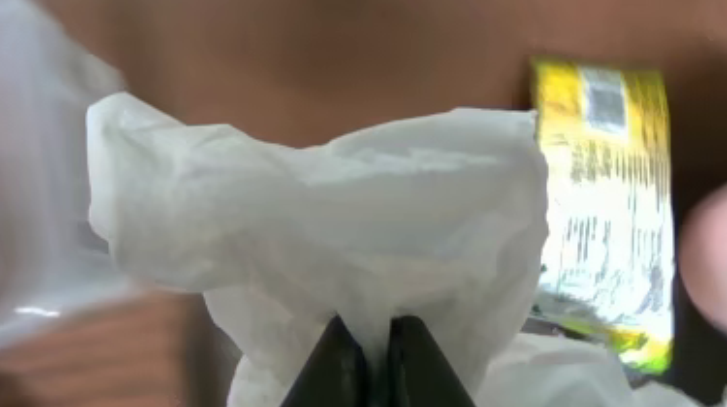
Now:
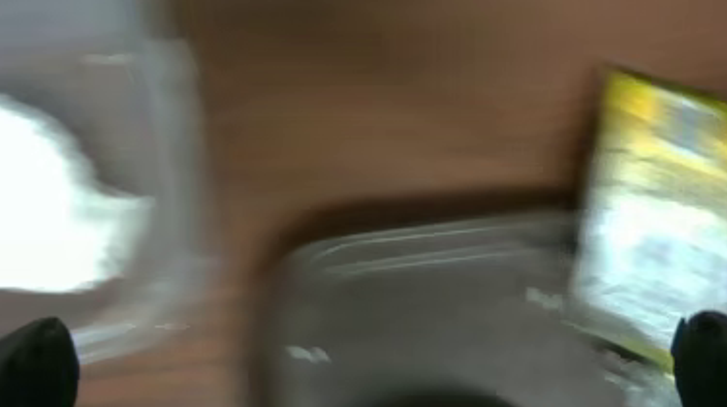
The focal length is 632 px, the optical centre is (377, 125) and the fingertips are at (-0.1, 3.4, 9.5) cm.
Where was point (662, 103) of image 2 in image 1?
[582, 89]
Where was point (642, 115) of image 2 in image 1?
[566, 103]
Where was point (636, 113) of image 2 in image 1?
[561, 101]
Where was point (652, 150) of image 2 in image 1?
[578, 135]
